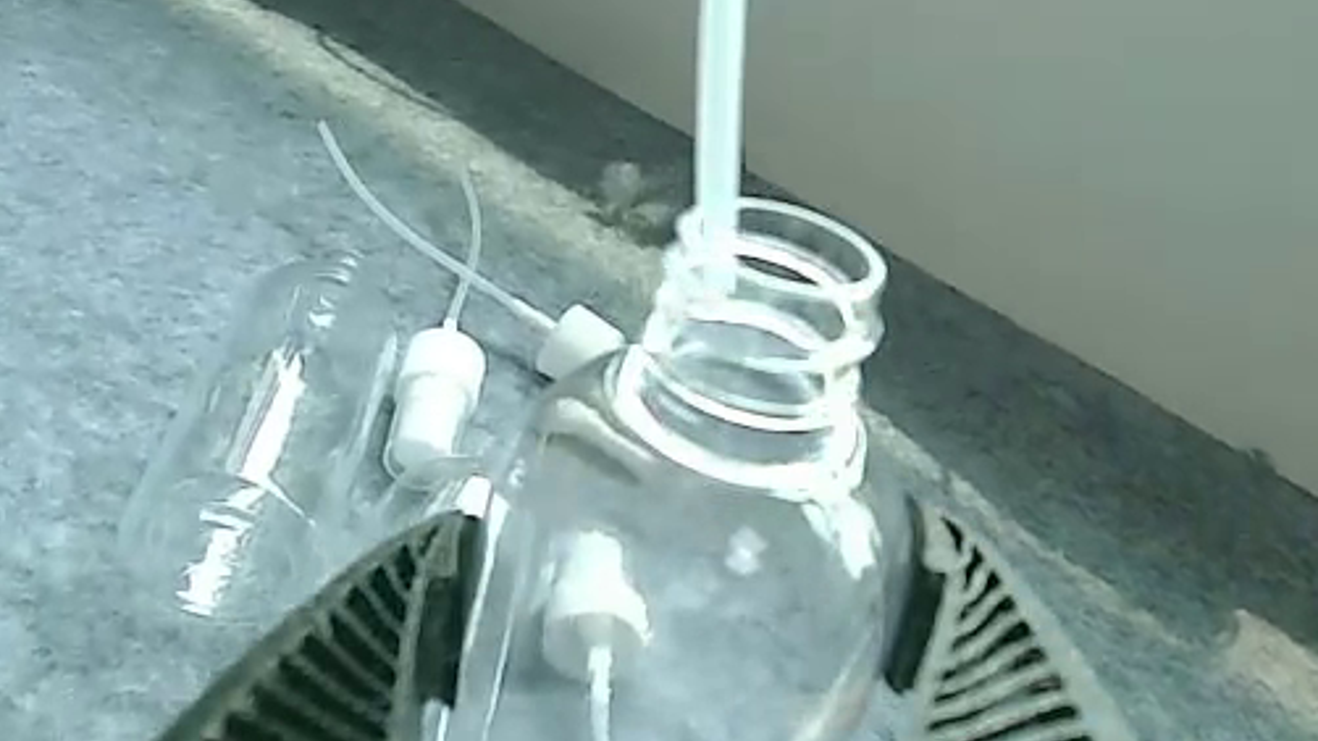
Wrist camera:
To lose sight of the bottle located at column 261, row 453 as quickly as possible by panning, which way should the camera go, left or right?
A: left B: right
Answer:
B
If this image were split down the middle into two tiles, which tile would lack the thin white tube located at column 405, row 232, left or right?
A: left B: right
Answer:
B
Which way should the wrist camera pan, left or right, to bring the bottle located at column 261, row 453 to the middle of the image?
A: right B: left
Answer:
B
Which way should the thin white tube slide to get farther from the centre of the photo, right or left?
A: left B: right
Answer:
A
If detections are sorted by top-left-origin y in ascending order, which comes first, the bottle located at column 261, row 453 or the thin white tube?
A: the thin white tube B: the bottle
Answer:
A
